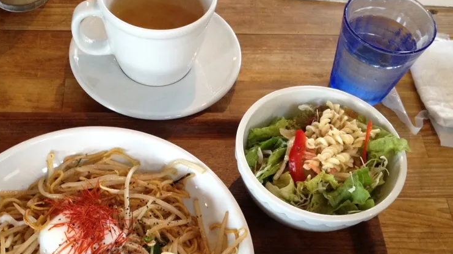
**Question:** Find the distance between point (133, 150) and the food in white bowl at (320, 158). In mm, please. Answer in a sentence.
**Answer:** It comes to 144 millimeters.

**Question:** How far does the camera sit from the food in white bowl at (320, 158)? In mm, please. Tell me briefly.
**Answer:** 476 millimeters, roughly.

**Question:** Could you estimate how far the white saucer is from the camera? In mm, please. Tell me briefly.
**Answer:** 543 millimeters or so.

